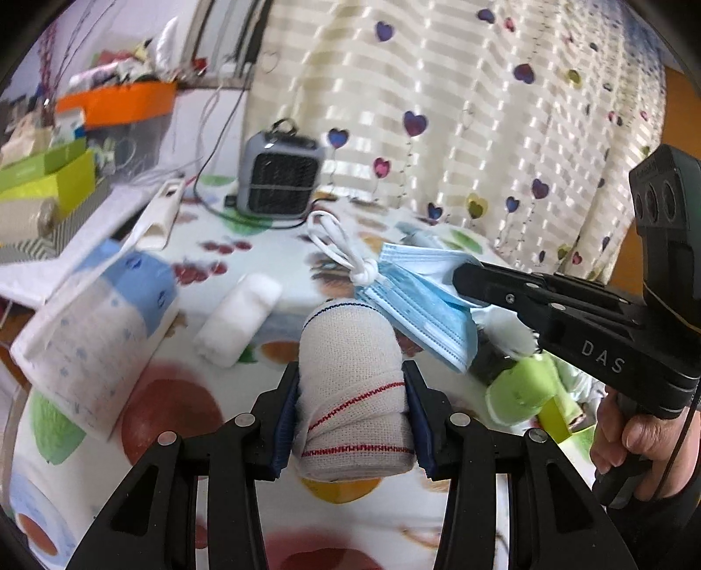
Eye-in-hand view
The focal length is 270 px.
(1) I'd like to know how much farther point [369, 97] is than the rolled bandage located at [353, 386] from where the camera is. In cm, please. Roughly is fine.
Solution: 36cm
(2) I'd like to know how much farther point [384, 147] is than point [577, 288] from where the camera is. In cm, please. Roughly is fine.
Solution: 42cm
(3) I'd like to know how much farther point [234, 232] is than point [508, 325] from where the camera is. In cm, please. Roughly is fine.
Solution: 8cm
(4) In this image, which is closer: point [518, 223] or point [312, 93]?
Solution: point [312, 93]
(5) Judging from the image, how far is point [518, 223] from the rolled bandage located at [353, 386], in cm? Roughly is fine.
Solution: 87cm
